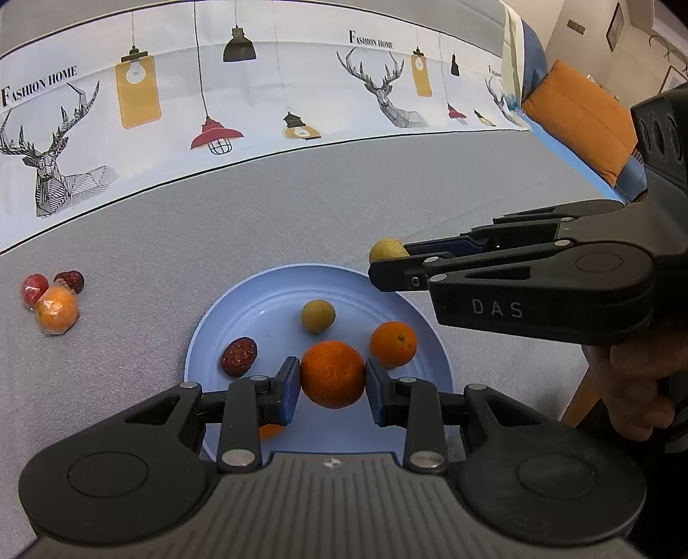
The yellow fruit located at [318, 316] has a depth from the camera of 252 mm.
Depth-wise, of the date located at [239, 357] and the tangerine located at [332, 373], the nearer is the tangerine.
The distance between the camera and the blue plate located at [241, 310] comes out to 249 mm.
